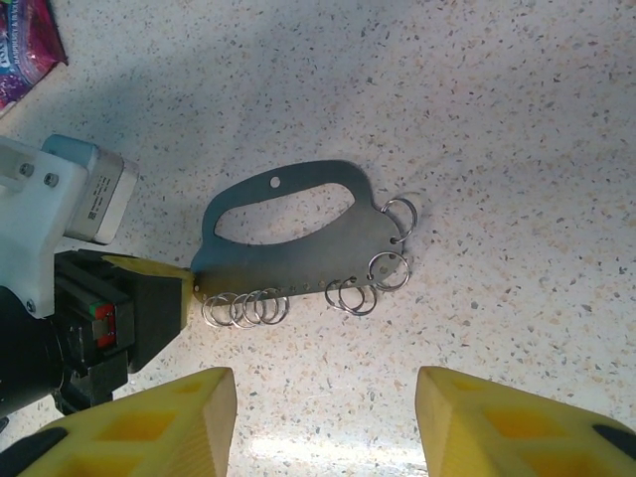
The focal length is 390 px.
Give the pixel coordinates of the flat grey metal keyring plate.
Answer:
(298,263)

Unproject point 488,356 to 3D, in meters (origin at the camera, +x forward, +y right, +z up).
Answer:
(0.199, 0.087, -0.058)

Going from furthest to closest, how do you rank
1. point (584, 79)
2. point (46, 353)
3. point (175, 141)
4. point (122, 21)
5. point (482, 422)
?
point (122, 21), point (175, 141), point (584, 79), point (46, 353), point (482, 422)

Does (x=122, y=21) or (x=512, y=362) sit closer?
(x=512, y=362)

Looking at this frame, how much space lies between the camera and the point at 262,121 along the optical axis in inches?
10.35

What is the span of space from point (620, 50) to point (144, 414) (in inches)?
9.62

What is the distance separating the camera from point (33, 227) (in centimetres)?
15.8

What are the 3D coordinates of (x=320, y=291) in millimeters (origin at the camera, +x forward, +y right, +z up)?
(237, 1, -30)

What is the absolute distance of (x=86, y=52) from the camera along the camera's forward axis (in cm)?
34.1

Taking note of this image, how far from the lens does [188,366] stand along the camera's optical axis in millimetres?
274

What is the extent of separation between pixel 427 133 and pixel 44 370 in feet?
0.729

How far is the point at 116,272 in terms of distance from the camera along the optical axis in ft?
0.672

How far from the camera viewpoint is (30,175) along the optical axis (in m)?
0.160

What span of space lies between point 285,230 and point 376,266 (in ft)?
0.209

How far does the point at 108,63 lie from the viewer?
32.8 centimetres

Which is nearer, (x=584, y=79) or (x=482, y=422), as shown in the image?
(x=482, y=422)

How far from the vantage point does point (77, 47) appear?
0.347 m

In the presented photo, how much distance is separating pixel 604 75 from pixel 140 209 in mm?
306
